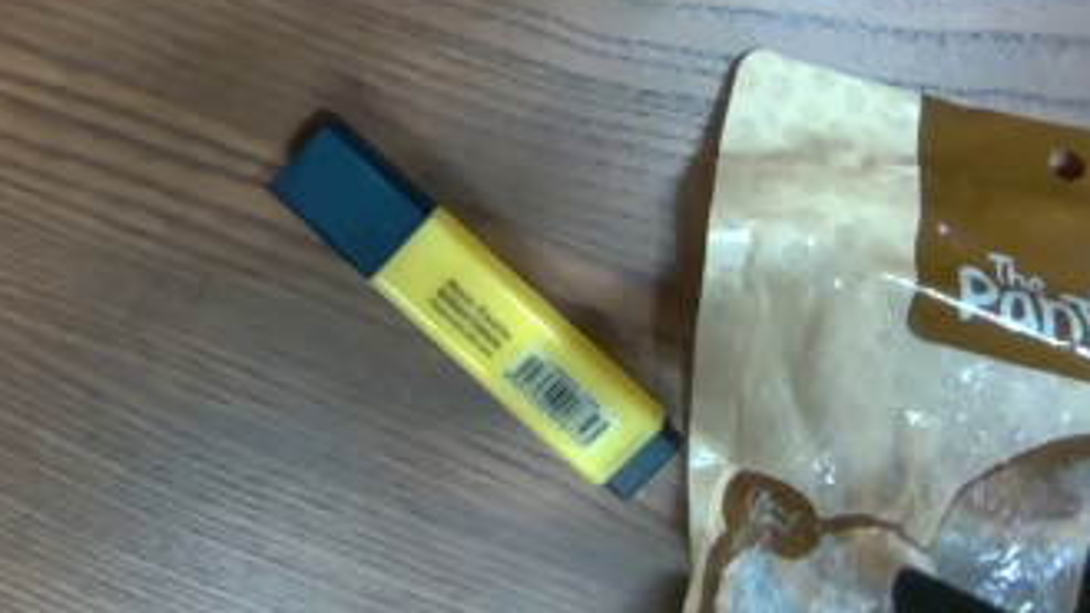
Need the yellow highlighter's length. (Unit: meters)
0.114
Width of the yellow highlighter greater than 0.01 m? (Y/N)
Y
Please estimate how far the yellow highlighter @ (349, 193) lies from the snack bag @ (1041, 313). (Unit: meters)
0.151
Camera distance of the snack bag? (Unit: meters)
0.223
